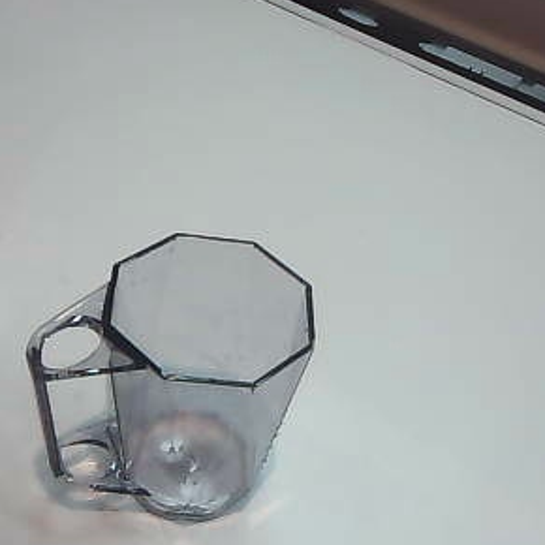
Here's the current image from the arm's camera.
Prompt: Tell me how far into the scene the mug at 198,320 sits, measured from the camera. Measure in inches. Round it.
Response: 14

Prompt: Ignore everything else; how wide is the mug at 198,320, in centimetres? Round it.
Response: 9

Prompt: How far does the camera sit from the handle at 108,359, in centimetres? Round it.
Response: 30

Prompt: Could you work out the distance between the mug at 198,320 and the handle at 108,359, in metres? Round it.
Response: 0.07

